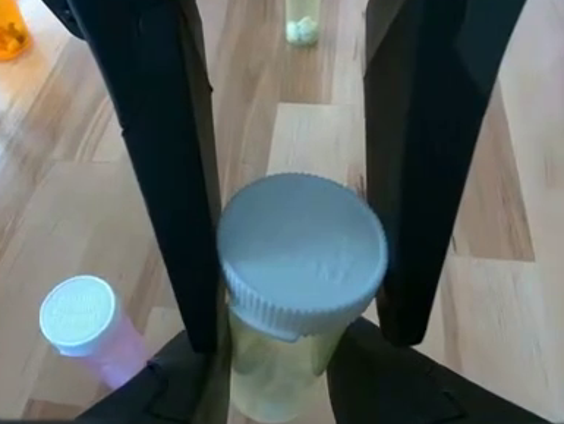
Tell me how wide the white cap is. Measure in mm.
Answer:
About 25 mm.
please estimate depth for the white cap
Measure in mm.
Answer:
About 69 mm.
